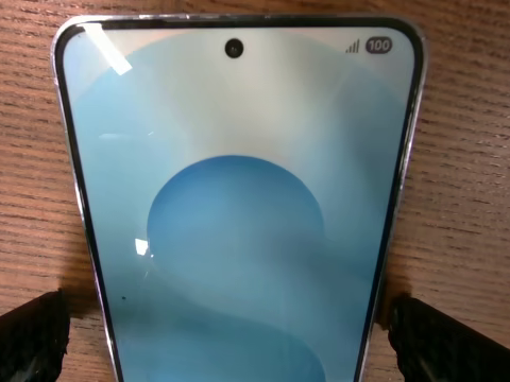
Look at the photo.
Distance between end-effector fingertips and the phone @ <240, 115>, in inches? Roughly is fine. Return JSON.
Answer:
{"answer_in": 2}
